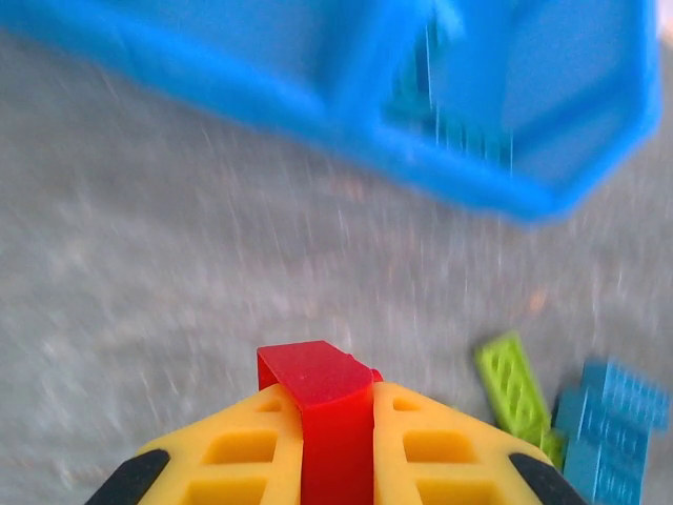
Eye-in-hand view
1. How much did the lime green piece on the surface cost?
The photo can't show its price.
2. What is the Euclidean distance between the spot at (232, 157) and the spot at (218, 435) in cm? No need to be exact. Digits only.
20
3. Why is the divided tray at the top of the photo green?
The divided tray is not green; it is blue.
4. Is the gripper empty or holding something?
The gripper is holding a red object between its fingers.
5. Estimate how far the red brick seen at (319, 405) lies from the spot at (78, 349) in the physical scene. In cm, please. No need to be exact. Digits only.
18
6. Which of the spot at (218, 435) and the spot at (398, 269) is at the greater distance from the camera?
spot at (398, 269)
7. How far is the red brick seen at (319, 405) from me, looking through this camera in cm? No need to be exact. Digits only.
7
